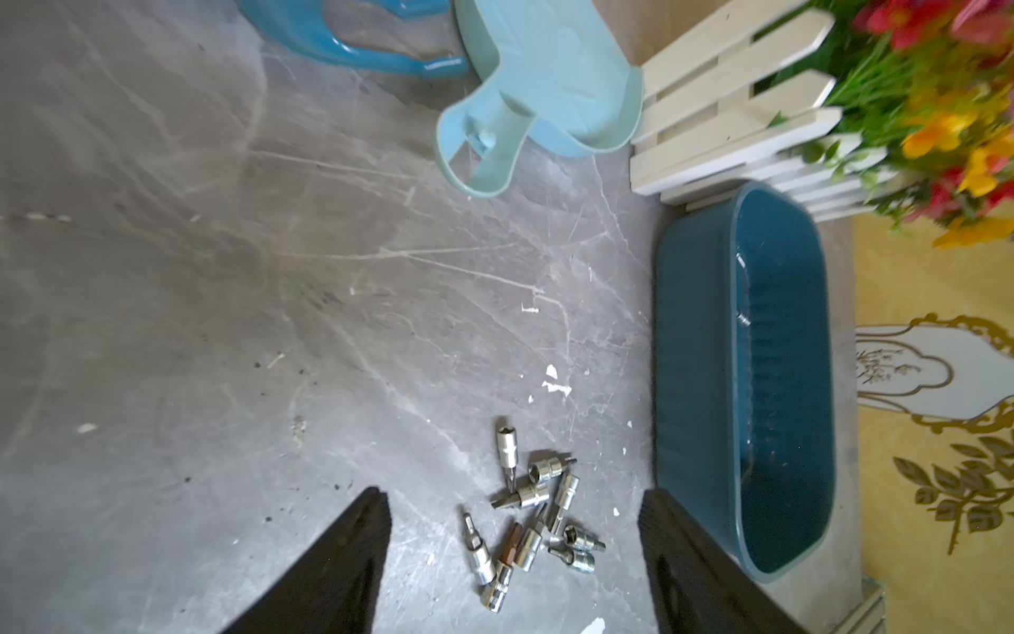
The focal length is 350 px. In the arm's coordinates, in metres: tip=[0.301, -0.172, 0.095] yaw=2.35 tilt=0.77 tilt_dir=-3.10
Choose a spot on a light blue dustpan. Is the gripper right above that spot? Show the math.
Light blue dustpan: pixel (561, 91)
Where the gripper would land: (407, 432)
Error right in the image: about 0.098 m
Error up in the image: about 0.194 m
Image right, in the arm's axes = (cos(yaw), sin(yaw)) = (cos(2.35), sin(2.35)) = (-0.703, 0.711)
Image up, in the arm's axes = (-sin(yaw), cos(yaw)) = (-0.711, -0.703)
Move = error right * image right + error up * image up = 0.098 * (-0.703, 0.711) + 0.194 * (-0.711, -0.703) = (-0.207, -0.067) m
New position = tip + move = (0.301, -0.172) + (-0.207, -0.067) = (0.094, -0.239) m
Length of the move = sqrt((-0.207)^2 + (-0.067)^2) = 0.218 m
Lined up (within 0.02 m)? 0.218 >= 0.02, so no
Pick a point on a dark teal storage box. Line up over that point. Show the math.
Dark teal storage box: pixel (748, 390)
Where the gripper would land: (407, 432)
Error right in the image: about 0.330 m
Error up in the image: about -0.006 m, after correcting for the viewing angle (in raw pixels, the point is above the landing spot)
Image right, in the arm's axes = (cos(yaw), sin(yaw)) = (cos(2.35), sin(2.35)) = (-0.703, 0.711)
Image up, in the arm's axes = (-sin(yaw), cos(yaw)) = (-0.711, -0.703)
Move = error right * image right + error up * image up = 0.330 * (-0.703, 0.711) + (-0.006) * (-0.711, -0.703) = (-0.228, 0.239) m
New position = tip + move = (0.301, -0.172) + (-0.228, 0.239) = (0.073, 0.067) m
Length of the move = sqrt((-0.228)^2 + 0.239^2) = 0.330 m
Lined up before moving (within 0.02 m)? 0.330 >= 0.02, so no
